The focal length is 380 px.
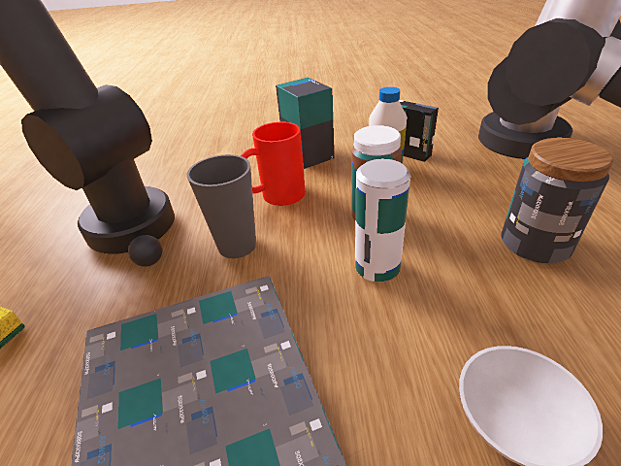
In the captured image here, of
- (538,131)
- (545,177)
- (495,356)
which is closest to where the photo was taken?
(495,356)

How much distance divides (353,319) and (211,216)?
0.199 meters

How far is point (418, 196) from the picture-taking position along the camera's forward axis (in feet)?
1.872

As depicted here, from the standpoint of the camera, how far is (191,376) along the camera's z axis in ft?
1.073

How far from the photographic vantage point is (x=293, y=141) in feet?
1.714

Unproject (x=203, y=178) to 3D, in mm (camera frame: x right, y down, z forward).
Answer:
(-130, -67, 464)

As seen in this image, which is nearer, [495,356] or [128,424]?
[128,424]

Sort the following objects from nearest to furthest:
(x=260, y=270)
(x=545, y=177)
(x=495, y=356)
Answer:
(x=495, y=356)
(x=545, y=177)
(x=260, y=270)

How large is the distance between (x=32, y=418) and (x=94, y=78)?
1.160 meters

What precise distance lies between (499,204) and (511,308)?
19.5 centimetres

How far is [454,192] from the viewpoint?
0.572 metres

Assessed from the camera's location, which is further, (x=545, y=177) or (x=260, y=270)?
(x=260, y=270)

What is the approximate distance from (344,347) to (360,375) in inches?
1.30

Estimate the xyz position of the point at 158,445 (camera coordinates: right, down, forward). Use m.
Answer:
(-0.113, 0.158, 0.284)

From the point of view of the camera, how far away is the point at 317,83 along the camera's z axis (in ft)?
2.045

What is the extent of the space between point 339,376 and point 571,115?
73.4 cm

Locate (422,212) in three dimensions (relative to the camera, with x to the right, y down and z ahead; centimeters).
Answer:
(15.8, -2.9, 54.0)

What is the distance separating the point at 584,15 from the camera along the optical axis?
48.9 cm

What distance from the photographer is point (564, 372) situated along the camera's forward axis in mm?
313

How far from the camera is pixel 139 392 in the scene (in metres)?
0.318

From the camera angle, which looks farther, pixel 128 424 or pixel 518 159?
pixel 518 159

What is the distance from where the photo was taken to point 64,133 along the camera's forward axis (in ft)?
1.332

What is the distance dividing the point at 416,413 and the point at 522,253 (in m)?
0.239
